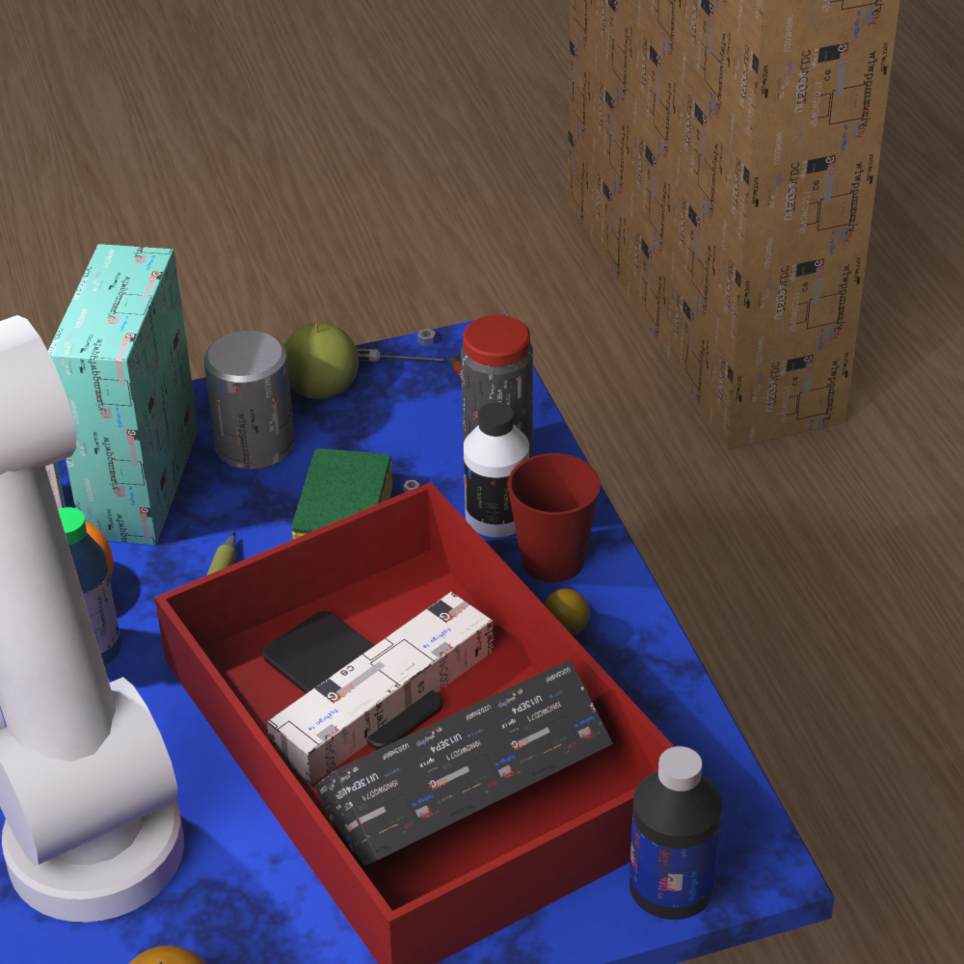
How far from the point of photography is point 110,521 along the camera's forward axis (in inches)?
72.53

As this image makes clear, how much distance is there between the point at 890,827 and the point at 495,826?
1.099 metres

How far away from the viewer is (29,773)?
1.476 m

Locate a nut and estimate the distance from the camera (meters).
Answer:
(426,336), 2.074 meters

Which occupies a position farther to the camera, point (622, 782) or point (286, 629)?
point (286, 629)

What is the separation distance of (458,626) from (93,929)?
15.00 inches

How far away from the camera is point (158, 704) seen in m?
1.713

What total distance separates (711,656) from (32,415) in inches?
61.88

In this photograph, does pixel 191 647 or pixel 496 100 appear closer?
pixel 191 647

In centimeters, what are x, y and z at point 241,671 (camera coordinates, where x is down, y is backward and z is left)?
(15.6, -173.5, 19.9)

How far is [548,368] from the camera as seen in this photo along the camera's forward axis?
3267 mm

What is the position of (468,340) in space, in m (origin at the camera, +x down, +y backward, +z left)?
(-0.123, -1.827, 0.012)

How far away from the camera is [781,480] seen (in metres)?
3.063

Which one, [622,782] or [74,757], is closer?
[74,757]

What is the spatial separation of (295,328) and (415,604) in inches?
63.87

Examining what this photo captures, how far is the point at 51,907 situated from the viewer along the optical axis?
1.541 m

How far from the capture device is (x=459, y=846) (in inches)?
62.75

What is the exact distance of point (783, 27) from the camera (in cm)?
265.8
